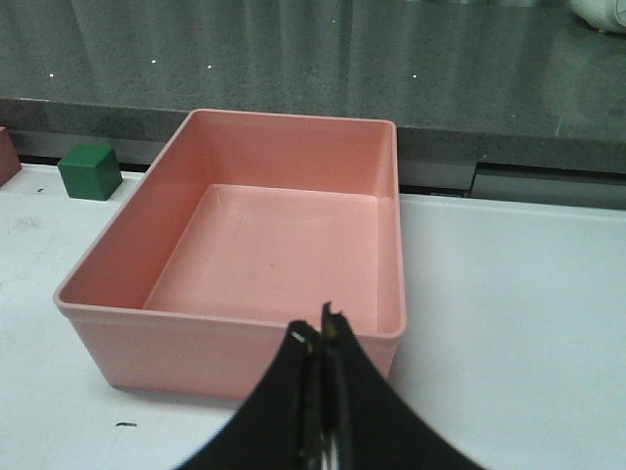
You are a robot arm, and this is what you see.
(1) I'm trying to tell which is farther from the camera, the point at (241, 40) or the point at (178, 451).
Solution: the point at (241, 40)
(2) I'm trying to tell which is farther from the camera, the point at (215, 149) or the point at (359, 434).
Solution: the point at (215, 149)
(3) I'm trying to tell which is farther from the camera, the point at (469, 164) or the point at (530, 281).
Solution: the point at (469, 164)
(4) Find the depth of the point at (59, 439).
Solution: 0.362m
(5) How long would a straight line from the point at (241, 40) to the point at (359, 434) be?
Solution: 0.794m
(6) The point at (530, 281) and the point at (178, 451): distance?
Solution: 0.369m
